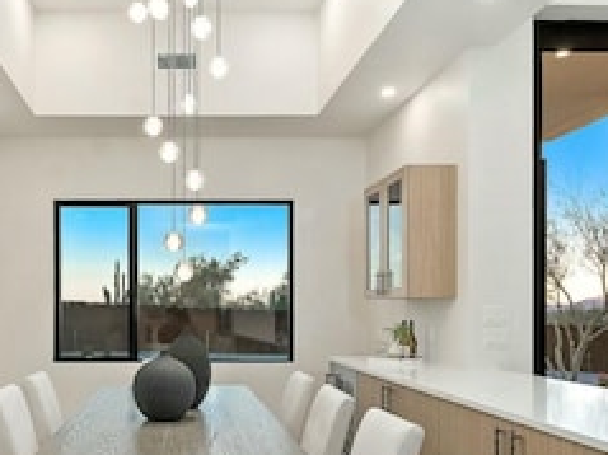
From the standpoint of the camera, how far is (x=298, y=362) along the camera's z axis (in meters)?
6.27

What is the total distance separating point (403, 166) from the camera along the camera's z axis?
5074 millimetres

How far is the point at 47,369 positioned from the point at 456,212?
3.57 meters

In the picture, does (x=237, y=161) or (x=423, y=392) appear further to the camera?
(x=237, y=161)

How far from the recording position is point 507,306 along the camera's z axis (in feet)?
14.0

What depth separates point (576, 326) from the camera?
560cm

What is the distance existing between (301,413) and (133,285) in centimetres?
280

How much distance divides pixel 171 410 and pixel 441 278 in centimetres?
217

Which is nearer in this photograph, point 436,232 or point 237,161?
point 436,232

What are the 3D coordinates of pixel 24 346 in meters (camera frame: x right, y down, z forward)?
(-2.39, 1.01, 5.90)

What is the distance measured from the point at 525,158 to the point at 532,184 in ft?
0.48

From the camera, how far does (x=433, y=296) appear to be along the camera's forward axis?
454cm

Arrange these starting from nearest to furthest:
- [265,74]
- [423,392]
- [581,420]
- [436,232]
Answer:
[581,420] → [423,392] → [436,232] → [265,74]

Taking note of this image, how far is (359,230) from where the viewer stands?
631cm

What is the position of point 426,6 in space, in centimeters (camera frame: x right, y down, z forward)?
(54, -102, 374)

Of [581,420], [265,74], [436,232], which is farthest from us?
[265,74]

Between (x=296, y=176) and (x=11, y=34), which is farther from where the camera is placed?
(x=296, y=176)

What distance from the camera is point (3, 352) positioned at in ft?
19.3

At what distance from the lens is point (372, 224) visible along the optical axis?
18.5 feet

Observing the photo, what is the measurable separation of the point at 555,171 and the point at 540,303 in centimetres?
188

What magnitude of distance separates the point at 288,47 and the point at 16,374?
3467 mm

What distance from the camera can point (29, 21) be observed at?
519cm

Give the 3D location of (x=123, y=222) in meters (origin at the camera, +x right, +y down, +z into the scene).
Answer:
(-1.58, -0.04, 6.22)
